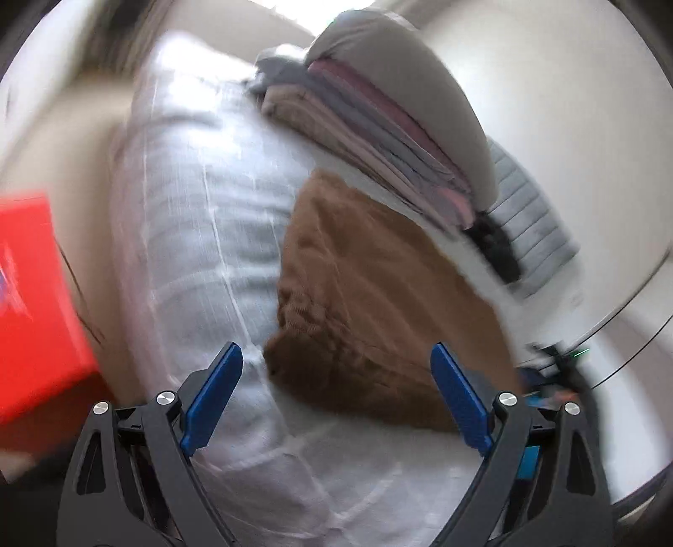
hey which is further back, the surface at (387, 167) or the surface at (248, 360) Answer: surface at (387, 167)
depth from camera for the surface at (427, 439)
In mm, please. Answer: 240
From where this photo was taken, how far away is the surface at (551, 214)? In mm, please. Answer: 1607
How far into the scene is the surface at (305, 481), counting from the camera? In mm, please. Answer: 162
